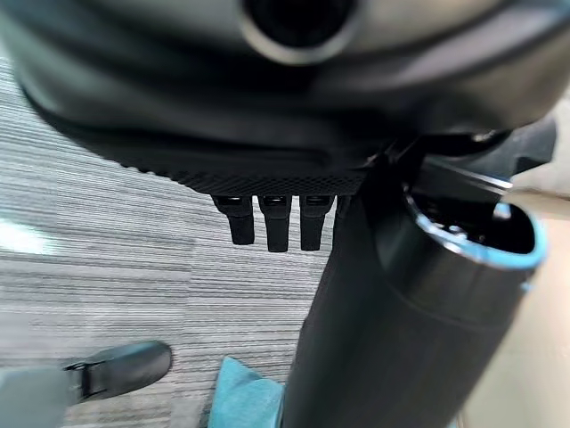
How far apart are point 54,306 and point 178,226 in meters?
0.246

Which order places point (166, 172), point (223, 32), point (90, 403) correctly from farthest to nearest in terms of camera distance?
point (90, 403) → point (166, 172) → point (223, 32)

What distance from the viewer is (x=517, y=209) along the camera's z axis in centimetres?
6.2

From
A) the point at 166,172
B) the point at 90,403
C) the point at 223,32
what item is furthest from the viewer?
the point at 90,403

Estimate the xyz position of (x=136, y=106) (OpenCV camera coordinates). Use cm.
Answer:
(-3.2, -2.3, 5.3)

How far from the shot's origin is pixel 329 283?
0.071 m

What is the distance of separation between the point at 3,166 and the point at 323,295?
0.706 m

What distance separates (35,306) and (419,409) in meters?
0.639

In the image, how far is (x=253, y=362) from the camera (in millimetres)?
558

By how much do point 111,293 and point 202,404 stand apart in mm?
268

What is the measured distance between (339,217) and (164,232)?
0.537 m

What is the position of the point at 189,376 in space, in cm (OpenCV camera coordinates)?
(-20.7, 29.0, 51.4)

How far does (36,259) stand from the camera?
1.581 feet

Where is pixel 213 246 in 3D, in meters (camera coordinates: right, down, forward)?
(-0.185, 0.049, 0.591)

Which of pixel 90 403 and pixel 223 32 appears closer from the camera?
pixel 223 32

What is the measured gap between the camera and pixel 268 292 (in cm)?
61.0

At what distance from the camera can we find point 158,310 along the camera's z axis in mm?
529

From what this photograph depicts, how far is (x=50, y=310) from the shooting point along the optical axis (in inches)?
18.65

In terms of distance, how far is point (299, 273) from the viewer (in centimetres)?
64.9

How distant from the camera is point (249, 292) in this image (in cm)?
59.7

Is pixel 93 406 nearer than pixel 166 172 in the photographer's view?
No

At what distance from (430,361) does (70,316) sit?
62.2 cm

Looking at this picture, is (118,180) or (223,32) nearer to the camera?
(223,32)
